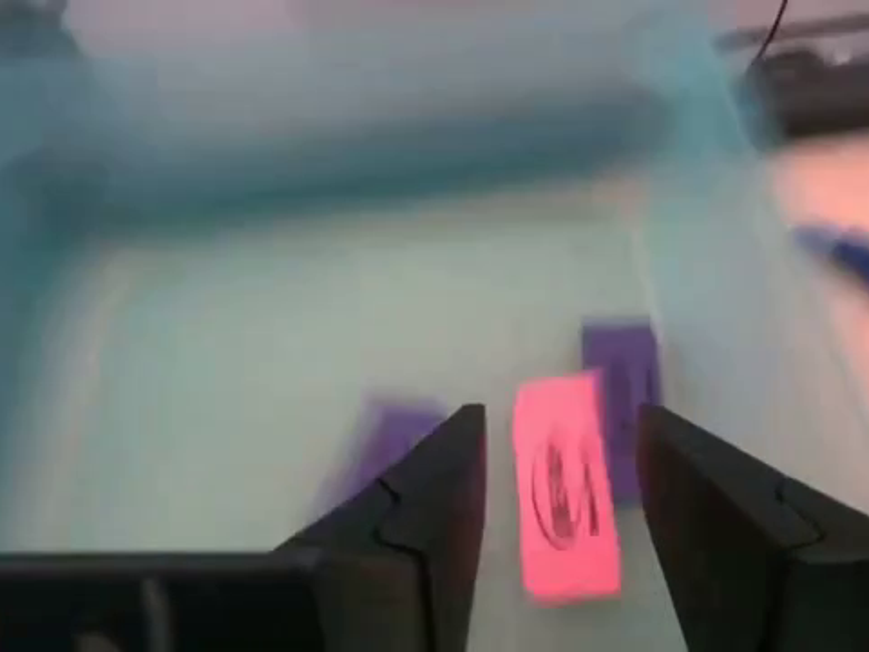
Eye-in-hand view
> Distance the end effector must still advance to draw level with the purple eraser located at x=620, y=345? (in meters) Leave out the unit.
0.048
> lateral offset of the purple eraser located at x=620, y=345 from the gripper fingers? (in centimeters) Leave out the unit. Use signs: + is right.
1.9
